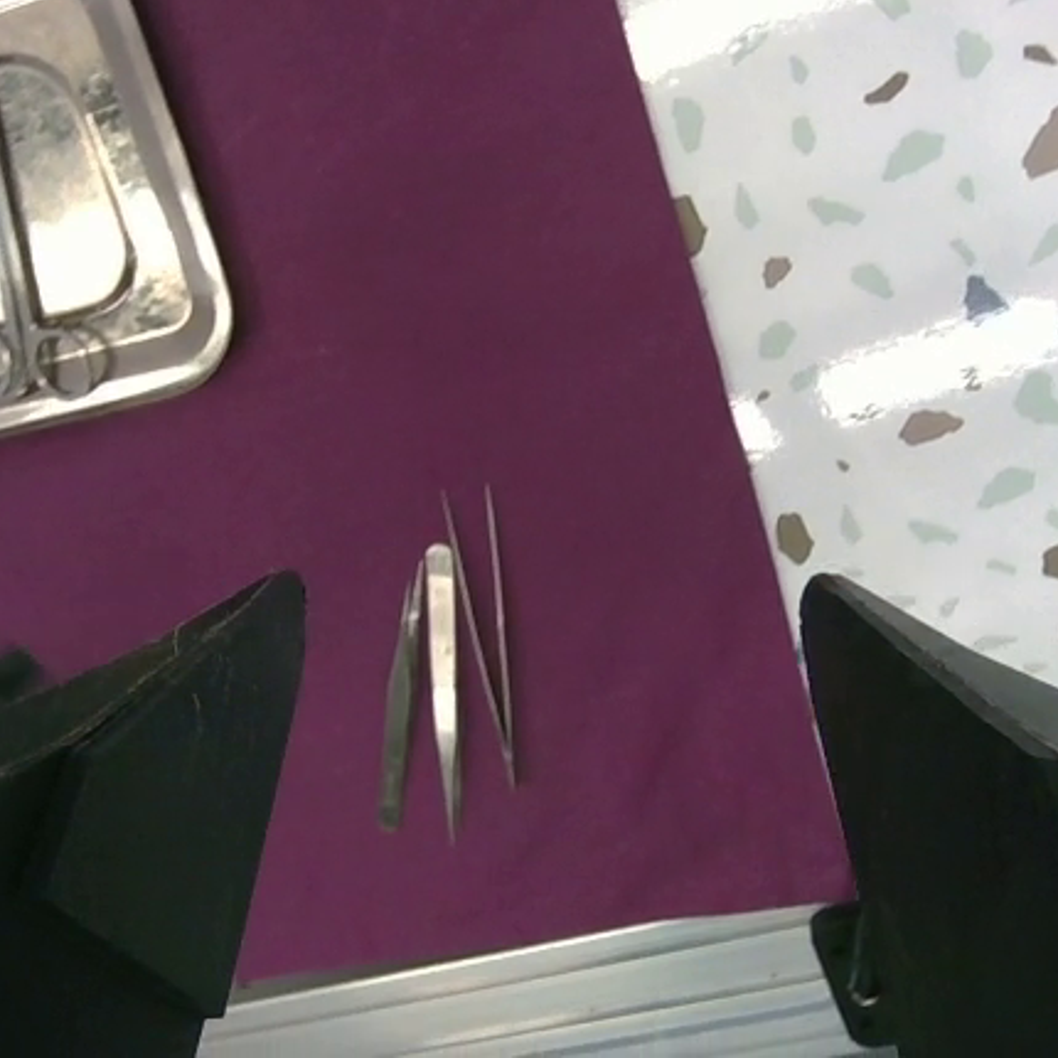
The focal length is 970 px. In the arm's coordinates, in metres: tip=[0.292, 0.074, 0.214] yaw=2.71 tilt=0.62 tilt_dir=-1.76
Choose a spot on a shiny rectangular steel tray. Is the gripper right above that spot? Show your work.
Shiny rectangular steel tray: at (129, 269)
Where the gripper would land: (653, 377)
Error right in the picture ≈ -0.193 m
Error up in the picture ≈ 0.036 m
Picture right, in the arm's axes = (cos(yaw), sin(yaw)) = (cos(2.71), sin(2.71)) = (-0.908, 0.418)
Picture up, in the arm's axes = (-sin(yaw), cos(yaw)) = (-0.418, -0.908)
Move = error right × picture right + error up × picture up = -0.193 × (-0.908, 0.418) + 0.036 × (-0.418, -0.908) = (0.160, -0.113) m
Goal = tip + move = (0.292, 0.074) + (0.160, -0.113) = (0.452, -0.039) m
Length of the move = √(0.160² + (-0.113)²) = 0.196 m
Lined up (within 0.02 m)? 0.196 ≥ 0.02, so no
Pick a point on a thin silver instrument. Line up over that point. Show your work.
Thin silver instrument: at (407, 653)
Where the gripper would land: (653, 377)
Error right in the picture ≈ -0.095 m
Error up in the picture ≈ -0.116 m
Picture right, in the arm's axes = (cos(yaw), sin(yaw)) = (cos(2.71), sin(2.71)) = (-0.908, 0.418)
Picture up, in the arm's axes = (-sin(yaw), cos(yaw)) = (-0.418, -0.908)
Move = error right × picture right + error up × picture up = -0.095 × (-0.908, 0.418) + (-0.116) × (-0.418, -0.908) = (0.135, 0.066) m
Goal = tip + move = (0.292, 0.074) + (0.135, 0.066) = (0.427, 0.140) m
Length of the move = √(0.135² + 0.066²) = 0.150 m
Lined up already (within 0.02 m)? 0.150 ≥ 0.02, so no
